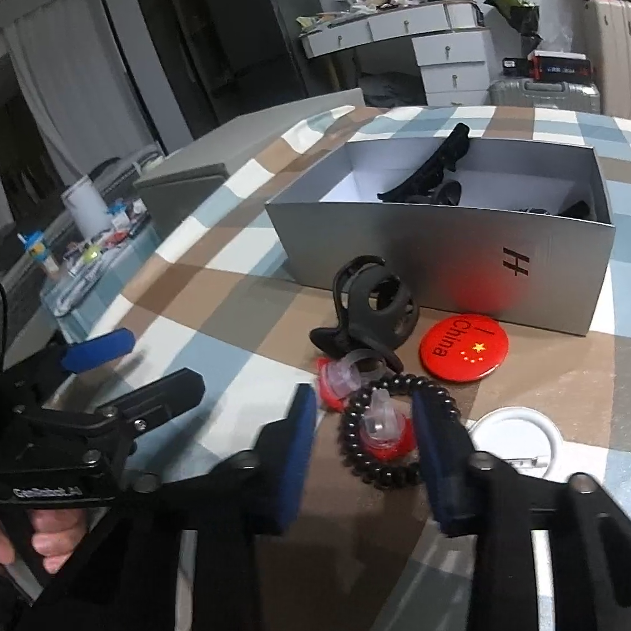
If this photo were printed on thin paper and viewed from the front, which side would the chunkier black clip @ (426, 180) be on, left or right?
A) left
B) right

B

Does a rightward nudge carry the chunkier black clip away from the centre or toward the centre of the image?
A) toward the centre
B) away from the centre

B

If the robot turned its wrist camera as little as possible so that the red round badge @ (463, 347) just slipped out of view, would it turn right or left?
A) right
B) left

B

